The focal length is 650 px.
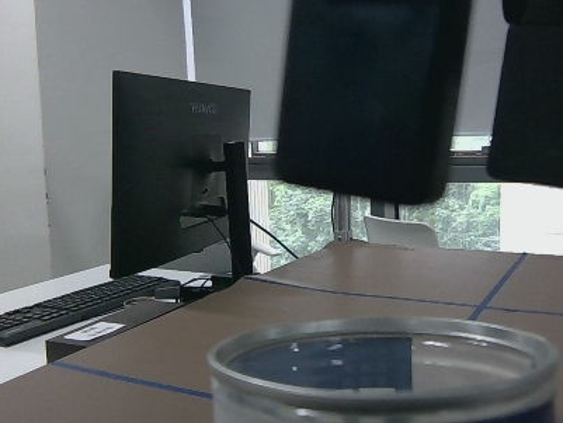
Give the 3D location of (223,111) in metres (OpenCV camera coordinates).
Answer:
(-0.115, -0.200, 1.309)

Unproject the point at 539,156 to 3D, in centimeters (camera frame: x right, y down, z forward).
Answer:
(6.3, -1.3, 15.5)

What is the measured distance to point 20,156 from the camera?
230.2 centimetres

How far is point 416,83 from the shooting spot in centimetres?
7.4

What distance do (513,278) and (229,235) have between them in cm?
56.8

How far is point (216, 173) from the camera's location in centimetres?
129.9

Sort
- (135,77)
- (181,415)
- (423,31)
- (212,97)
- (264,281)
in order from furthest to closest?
1. (212,97)
2. (264,281)
3. (135,77)
4. (181,415)
5. (423,31)

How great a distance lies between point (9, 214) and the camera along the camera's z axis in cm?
236.3

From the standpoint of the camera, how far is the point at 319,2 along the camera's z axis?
0.079 m

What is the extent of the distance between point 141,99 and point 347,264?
462 mm

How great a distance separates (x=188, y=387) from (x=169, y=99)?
57.8cm

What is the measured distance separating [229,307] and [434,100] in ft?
2.929

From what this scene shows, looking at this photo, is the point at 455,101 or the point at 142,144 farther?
the point at 142,144

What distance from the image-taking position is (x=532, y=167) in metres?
0.156

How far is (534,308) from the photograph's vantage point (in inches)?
34.76

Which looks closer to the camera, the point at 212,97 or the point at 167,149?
the point at 167,149

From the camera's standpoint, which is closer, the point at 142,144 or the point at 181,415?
the point at 181,415

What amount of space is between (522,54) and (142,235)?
947mm

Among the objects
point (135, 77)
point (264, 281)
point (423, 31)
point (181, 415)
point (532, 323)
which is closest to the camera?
point (423, 31)

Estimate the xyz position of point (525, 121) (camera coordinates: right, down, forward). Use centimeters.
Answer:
(6.0, -2.2, 15.6)

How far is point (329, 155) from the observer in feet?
0.265

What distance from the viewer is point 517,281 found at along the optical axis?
1.030 metres

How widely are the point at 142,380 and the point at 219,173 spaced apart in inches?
25.97
